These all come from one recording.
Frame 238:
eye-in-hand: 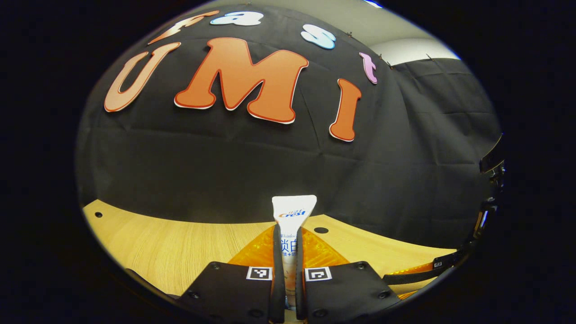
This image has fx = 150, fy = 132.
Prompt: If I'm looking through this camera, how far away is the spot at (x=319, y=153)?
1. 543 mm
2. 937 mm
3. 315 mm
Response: 1.

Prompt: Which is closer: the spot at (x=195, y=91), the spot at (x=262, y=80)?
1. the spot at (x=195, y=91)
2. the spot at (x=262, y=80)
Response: 1.

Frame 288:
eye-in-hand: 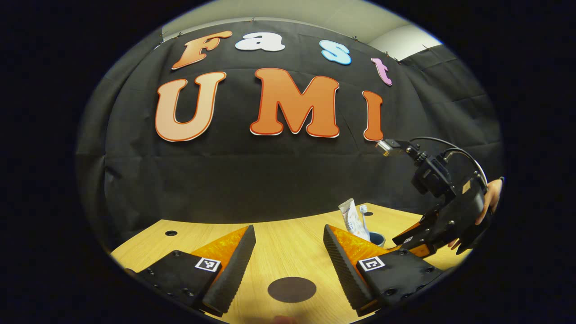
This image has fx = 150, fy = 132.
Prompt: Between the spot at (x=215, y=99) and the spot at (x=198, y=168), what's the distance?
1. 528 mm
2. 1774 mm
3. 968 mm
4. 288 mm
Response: 4.

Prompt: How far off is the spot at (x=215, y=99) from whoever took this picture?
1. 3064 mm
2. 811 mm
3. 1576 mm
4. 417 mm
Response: 4.

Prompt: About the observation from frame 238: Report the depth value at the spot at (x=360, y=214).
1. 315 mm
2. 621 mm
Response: 2.

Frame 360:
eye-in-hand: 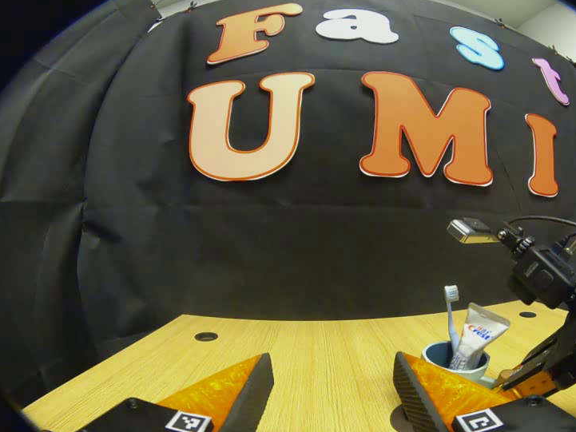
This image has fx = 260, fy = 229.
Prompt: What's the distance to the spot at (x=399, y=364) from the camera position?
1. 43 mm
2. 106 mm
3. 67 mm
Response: 2.

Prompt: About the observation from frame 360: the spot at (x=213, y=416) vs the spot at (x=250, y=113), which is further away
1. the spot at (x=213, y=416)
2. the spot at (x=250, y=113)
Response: 2.

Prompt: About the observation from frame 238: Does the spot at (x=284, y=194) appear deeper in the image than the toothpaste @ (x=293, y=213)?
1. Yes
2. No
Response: 1.

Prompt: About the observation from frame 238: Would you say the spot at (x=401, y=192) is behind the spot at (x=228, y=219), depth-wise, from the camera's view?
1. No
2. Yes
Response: 2.

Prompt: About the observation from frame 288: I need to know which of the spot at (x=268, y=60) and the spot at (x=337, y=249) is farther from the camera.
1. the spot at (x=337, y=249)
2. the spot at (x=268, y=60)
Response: 2.

